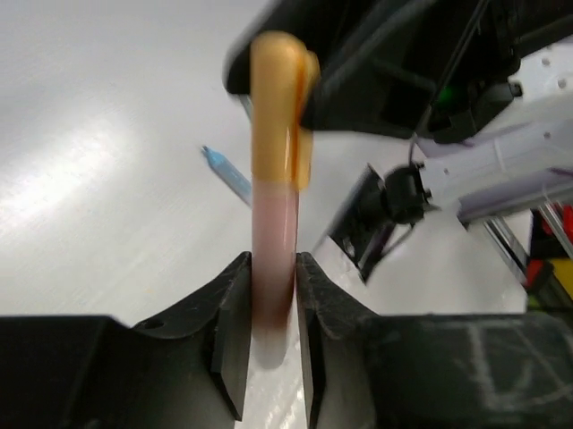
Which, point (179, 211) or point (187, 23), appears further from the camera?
point (187, 23)

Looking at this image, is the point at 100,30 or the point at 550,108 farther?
the point at 100,30

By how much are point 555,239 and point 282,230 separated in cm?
158.2

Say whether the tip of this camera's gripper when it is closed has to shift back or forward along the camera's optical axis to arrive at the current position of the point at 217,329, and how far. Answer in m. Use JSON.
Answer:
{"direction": "back", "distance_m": 0.068}

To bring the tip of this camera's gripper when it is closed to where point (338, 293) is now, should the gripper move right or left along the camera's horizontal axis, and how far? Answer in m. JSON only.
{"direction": "right", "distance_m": 0.019}

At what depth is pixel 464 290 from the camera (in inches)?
30.72

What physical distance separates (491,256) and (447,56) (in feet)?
2.990

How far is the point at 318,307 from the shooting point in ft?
0.282

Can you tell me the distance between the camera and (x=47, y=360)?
0.106 ft

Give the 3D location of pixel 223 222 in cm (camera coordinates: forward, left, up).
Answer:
(46.8, 8.8, -0.5)

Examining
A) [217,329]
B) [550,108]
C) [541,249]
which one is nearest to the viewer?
[217,329]

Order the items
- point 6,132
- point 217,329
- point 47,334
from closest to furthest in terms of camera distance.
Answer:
point 47,334
point 217,329
point 6,132

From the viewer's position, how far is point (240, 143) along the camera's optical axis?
523 millimetres

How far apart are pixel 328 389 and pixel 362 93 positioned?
9.0cm

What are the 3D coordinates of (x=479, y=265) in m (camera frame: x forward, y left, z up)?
(0.853, -0.467, -0.114)

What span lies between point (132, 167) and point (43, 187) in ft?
0.309

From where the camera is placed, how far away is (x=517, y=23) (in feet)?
0.644

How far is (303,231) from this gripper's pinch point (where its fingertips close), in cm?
40.0

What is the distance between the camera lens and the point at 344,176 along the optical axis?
64.3 cm

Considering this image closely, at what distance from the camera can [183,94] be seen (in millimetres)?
488

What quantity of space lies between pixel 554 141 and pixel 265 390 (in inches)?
17.71

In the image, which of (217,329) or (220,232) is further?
(220,232)

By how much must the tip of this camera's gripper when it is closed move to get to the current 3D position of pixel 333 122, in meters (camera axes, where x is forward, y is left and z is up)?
(-0.042, -0.019, 0.046)

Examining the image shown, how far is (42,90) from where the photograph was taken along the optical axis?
1.249 ft

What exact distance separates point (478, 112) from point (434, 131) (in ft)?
0.107

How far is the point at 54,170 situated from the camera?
14.40 inches

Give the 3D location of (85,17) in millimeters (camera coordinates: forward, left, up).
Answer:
(434, 255, 254)
